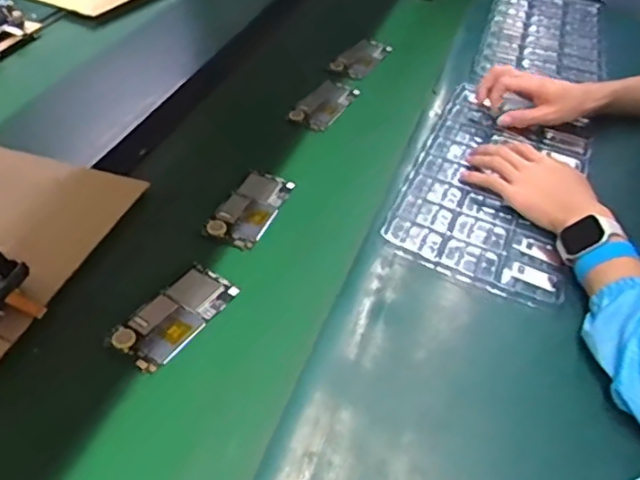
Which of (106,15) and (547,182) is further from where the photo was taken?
(106,15)

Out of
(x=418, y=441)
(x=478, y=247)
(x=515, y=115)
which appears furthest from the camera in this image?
(x=515, y=115)

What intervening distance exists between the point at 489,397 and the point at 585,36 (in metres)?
0.786

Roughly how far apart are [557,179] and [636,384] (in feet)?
0.916

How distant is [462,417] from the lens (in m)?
0.535

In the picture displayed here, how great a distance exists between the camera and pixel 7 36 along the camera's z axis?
36.89 inches

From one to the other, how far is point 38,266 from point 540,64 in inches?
32.14

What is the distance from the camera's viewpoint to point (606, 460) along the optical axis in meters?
0.508

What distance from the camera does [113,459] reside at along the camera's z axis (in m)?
0.526

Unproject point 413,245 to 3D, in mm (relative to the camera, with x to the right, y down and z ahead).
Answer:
(101, 6, 663)

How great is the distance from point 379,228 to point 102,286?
292mm

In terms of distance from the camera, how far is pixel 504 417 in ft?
1.763

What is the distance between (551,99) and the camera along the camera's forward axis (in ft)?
2.756

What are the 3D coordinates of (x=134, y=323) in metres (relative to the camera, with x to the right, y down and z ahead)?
(-0.173, 0.078, 0.573)

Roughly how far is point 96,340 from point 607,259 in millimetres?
501

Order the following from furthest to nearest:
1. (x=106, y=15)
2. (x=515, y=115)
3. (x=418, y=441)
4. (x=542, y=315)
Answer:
1. (x=106, y=15)
2. (x=515, y=115)
3. (x=542, y=315)
4. (x=418, y=441)

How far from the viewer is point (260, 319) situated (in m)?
0.618

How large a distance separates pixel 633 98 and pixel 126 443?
787 mm

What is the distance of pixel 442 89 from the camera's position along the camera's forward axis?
92.3 cm

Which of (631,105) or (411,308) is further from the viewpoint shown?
(631,105)

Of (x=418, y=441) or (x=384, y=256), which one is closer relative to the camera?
(x=418, y=441)

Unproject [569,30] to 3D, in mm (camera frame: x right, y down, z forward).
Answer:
(447, -377, 1102)

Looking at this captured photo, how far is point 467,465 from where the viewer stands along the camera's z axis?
1.636 feet
